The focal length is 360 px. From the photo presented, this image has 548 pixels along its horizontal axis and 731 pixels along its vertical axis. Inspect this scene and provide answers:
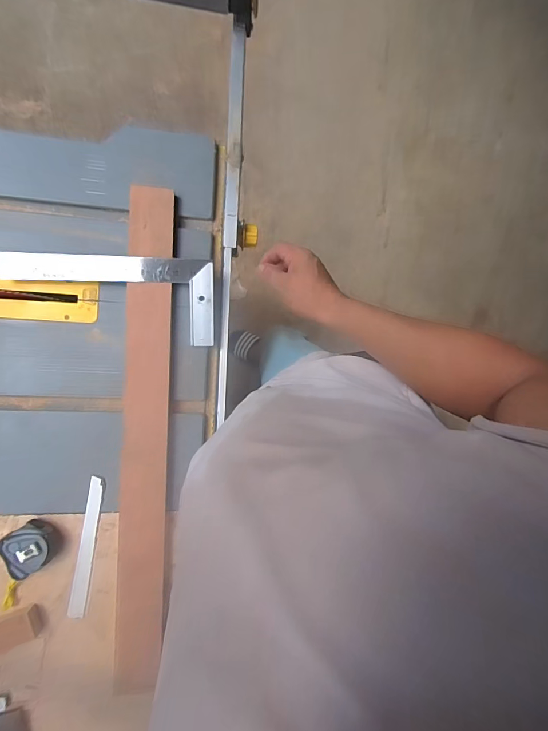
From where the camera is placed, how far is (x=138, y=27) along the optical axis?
138.5cm

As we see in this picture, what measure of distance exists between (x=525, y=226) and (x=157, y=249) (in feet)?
5.106

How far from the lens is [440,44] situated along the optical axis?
4.795ft

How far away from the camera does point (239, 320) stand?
1.492 metres

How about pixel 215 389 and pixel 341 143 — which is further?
pixel 341 143

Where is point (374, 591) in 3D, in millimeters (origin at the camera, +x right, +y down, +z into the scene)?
(48, 108, 172)

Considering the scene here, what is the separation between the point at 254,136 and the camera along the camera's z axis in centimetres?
139.3

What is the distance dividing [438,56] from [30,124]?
5.354 feet

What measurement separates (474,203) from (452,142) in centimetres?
27.0

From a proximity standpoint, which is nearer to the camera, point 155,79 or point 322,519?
point 322,519

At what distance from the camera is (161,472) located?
550mm

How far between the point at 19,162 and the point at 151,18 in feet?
4.304

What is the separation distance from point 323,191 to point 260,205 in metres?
0.257

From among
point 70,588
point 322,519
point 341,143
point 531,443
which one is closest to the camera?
point 531,443

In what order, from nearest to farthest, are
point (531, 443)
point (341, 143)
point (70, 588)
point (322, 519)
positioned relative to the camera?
point (531, 443)
point (322, 519)
point (70, 588)
point (341, 143)

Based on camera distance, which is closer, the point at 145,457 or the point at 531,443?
the point at 531,443

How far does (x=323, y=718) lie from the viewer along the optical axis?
156 mm

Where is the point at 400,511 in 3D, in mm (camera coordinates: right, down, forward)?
(67, 77, 190)

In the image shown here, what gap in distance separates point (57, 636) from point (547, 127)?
232.3 cm

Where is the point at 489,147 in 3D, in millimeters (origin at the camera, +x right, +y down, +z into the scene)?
(902, -911, 1502)

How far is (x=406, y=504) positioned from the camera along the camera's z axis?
7.54 inches

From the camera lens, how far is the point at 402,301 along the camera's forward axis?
4.795 feet

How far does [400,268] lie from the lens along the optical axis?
57.24 inches
